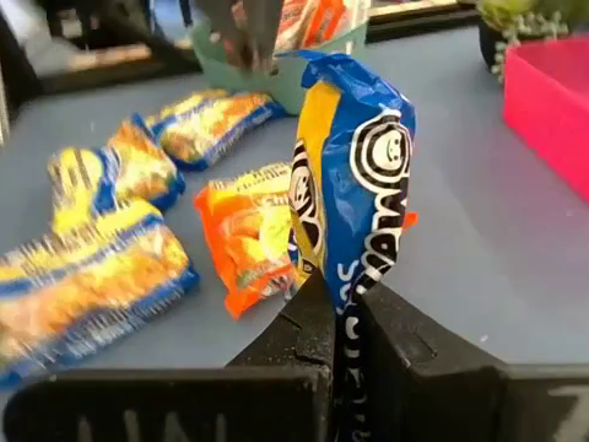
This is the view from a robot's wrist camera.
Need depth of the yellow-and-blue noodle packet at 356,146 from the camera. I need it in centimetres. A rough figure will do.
About 8 centimetres.
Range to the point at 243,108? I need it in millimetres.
I'd estimate 418 millimetres.
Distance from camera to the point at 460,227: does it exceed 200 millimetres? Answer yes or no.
Yes.
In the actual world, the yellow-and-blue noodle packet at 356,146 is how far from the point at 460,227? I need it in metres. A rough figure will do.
roughly 0.24 metres
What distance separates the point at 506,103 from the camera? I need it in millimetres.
I'd say 381 millimetres.
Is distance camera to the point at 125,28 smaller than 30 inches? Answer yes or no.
Yes.
